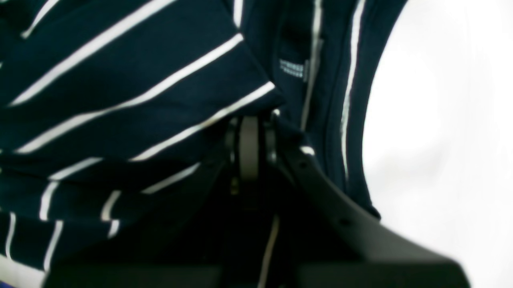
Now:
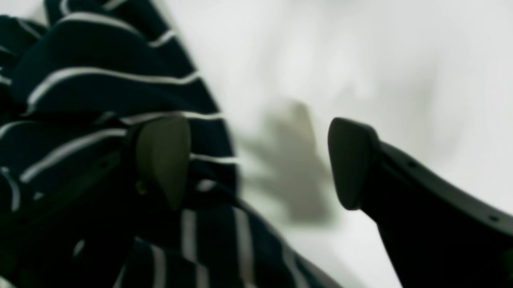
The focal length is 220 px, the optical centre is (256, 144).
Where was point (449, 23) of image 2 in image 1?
out of view
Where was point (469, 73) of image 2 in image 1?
out of view
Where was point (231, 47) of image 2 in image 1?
out of view
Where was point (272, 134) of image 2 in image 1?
out of view
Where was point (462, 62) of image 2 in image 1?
out of view
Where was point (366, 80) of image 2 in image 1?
out of view
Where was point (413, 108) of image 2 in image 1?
out of view
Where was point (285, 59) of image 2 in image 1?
out of view
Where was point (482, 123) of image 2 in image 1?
out of view
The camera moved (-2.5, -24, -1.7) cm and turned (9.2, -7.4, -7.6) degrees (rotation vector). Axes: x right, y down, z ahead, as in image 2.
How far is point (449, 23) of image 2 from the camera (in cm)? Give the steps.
In image 1: out of view, so can't triangulate
Depth by eye: about 12.8 cm
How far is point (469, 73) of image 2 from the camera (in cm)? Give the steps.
In image 1: out of view, so can't triangulate
Depth by eye: about 12.8 cm
